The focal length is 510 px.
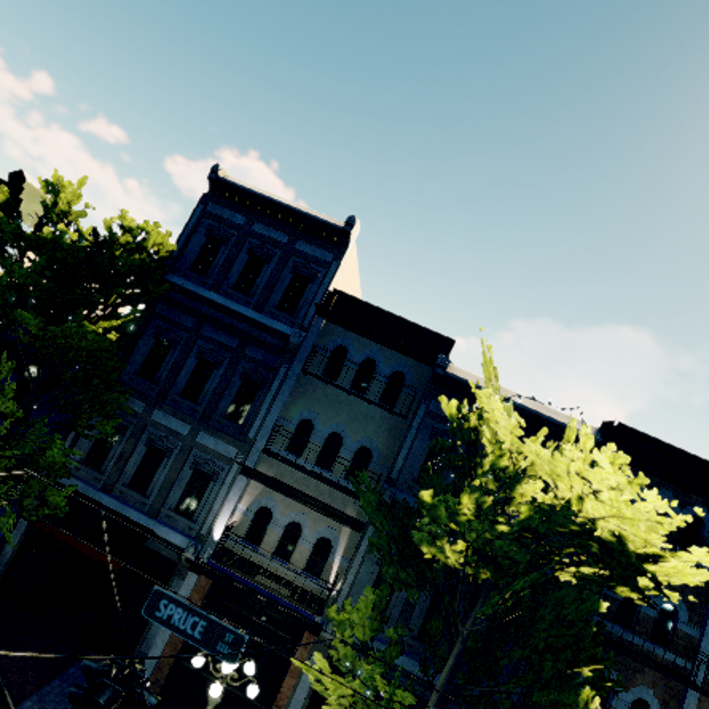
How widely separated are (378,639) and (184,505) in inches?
261

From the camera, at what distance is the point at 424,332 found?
1585 centimetres

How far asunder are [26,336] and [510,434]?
36.4ft

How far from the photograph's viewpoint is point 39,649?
45.6ft

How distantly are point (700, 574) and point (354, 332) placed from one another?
33.9 ft

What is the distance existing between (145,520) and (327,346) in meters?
7.28

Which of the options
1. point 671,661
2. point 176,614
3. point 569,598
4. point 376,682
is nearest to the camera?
point 176,614

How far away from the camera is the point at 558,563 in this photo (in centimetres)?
970

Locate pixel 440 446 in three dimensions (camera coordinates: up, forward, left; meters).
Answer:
(-1.94, 11.03, -1.82)

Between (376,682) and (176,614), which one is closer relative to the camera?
(176,614)

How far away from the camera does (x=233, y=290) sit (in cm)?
1639

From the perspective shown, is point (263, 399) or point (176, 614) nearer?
point (176, 614)

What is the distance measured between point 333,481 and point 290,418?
90.8 inches

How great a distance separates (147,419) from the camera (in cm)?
1573

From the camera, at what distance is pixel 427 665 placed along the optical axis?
13.0m

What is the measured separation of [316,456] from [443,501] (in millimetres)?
6457

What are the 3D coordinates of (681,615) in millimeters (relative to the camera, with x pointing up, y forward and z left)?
(-7040, 14422, -8842)

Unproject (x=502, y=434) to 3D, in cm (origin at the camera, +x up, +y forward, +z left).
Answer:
(-136, 897, -256)

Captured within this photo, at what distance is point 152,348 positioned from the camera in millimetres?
16605

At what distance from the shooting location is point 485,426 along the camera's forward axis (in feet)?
30.6

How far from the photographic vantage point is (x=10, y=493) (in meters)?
13.0

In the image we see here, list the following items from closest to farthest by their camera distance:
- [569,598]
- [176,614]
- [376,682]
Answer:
[176,614], [376,682], [569,598]

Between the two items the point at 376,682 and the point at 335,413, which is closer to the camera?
the point at 376,682
